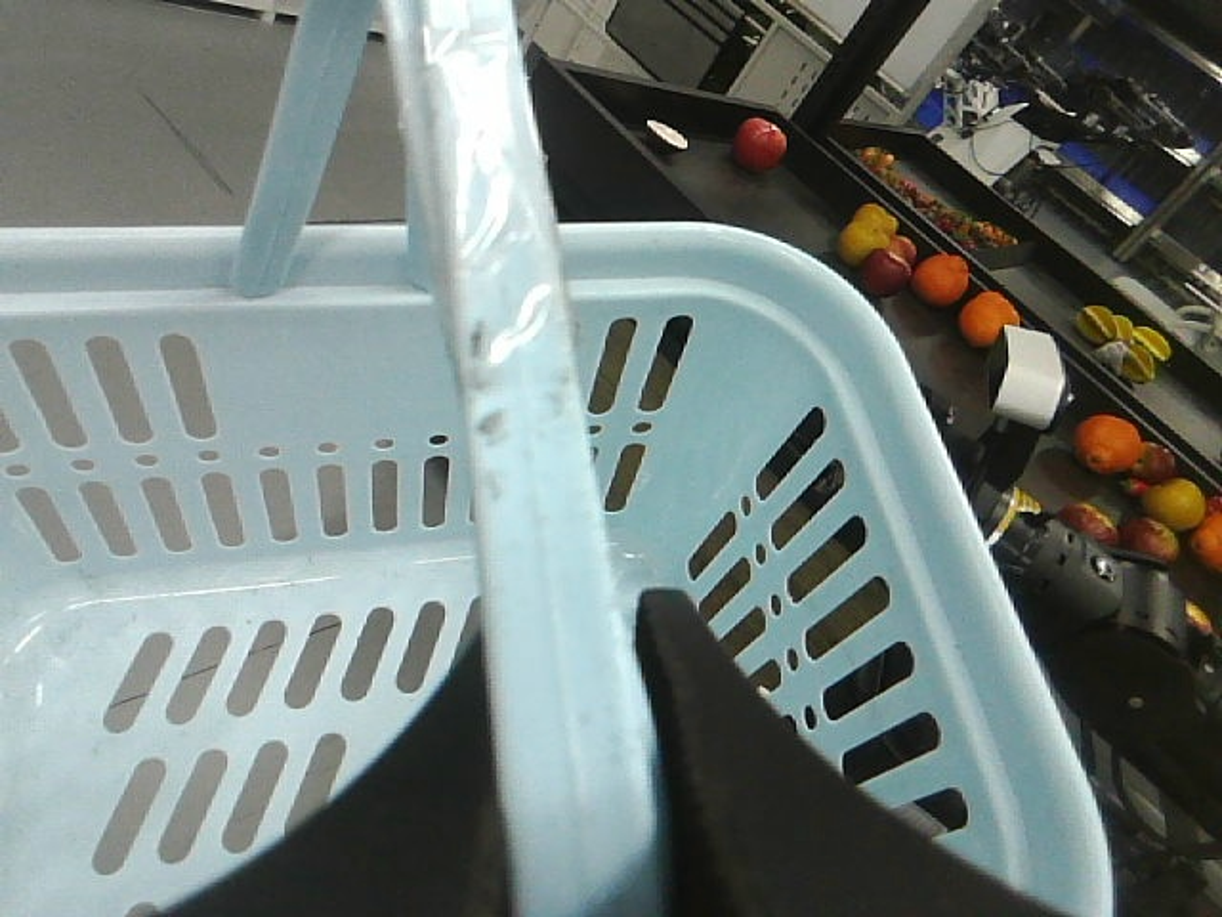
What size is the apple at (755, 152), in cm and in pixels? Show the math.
Real size ≈ 8.6 cm
Endpoints: (747, 169), (770, 123)
Size in pixels = √((770 - 747)² + (169 - 123)²) = 51 px
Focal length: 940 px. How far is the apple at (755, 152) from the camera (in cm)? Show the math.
Distance = focal length × real size / size in pixels = 940 × 8.6 / 51 = 158.5 cm
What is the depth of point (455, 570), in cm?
34.3
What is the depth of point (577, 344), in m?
0.276
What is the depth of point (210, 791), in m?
0.290
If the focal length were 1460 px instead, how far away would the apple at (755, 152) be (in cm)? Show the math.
Distance = focal length × real size / size in pixels = 1460 × 8.6 / 51 = 246.2 cm
